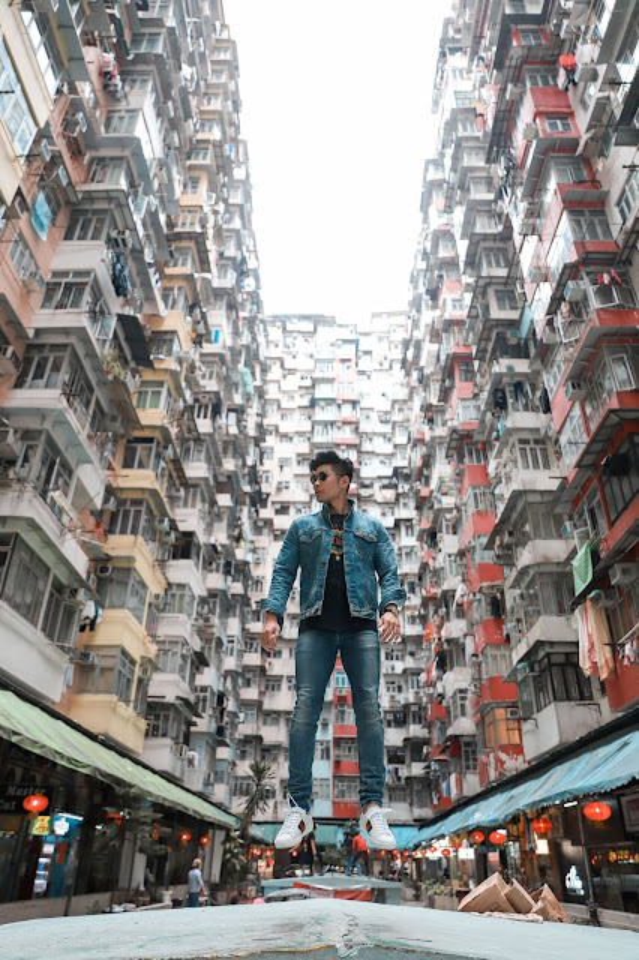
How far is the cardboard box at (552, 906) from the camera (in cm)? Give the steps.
Endpoints: (543, 885), (568, 922)
Real span: about 30.5 cm
Span in the image = sqrt((568 - 543)^2 + (922 - 885)^2) = 45 px
Focal length: about 700 px
Distance from the camera = focal length * real span / span in the image = 700 * 30.5 / 45 = 474.4 cm
